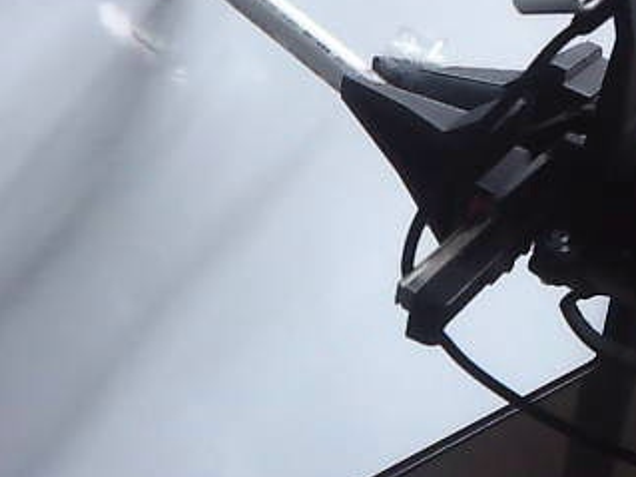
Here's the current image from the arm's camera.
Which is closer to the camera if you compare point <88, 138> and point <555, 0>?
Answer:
Point <555, 0> is nearer the lens.
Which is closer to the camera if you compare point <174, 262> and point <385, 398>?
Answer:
Point <174, 262> is nearer the lens.
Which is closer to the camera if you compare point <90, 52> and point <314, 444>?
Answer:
Point <90, 52> is nearer the lens.
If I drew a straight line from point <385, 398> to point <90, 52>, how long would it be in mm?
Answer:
That's roughly 326 millimetres.
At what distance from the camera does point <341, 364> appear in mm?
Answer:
I'd say 569 millimetres.
